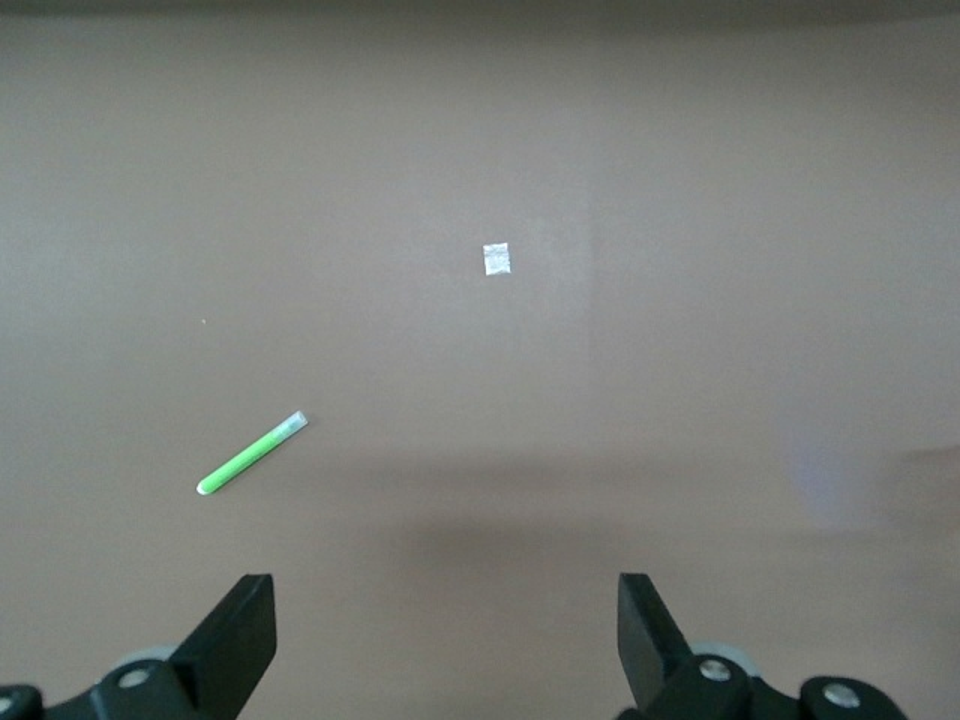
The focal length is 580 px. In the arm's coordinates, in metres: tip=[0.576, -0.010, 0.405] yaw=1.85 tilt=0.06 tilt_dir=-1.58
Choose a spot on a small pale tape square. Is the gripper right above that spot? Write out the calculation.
Small pale tape square: pixel (495, 254)
Going straight down, the gripper lands at: (501, 399)
Error right in the image ≈ -0.003 m
Error up in the image ≈ 0.143 m
Image right, in the arm's axes = (cos(yaw), sin(yaw)) = (cos(1.85), sin(1.85)) = (-0.276, 0.961)
Image up, in the arm's axes = (-sin(yaw), cos(yaw)) = (-0.961, -0.276)
Move = error right × image right + error up × image up = -0.003 × (-0.276, 0.961) + 0.143 × (-0.961, -0.276) = (-0.137, -0.042) m
Target = tip + move = (0.576, -0.010) + (-0.137, -0.042) = (0.439, -0.052) m
Distance to move = √((-0.137)² + (-0.042)²) = 0.143 m
Lined up (within 0.02 m)? 0.143 ≥ 0.02, so no
